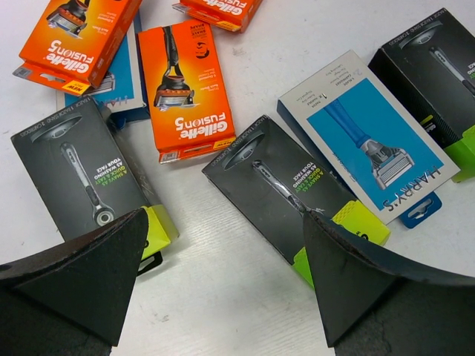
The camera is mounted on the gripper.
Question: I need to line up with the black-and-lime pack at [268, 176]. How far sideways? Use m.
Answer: 0.037 metres right

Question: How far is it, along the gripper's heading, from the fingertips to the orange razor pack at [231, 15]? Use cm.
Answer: 33.3 centimetres

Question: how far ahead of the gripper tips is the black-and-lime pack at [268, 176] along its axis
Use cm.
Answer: 12.0 centimetres

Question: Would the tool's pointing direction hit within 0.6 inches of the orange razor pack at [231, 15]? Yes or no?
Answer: No

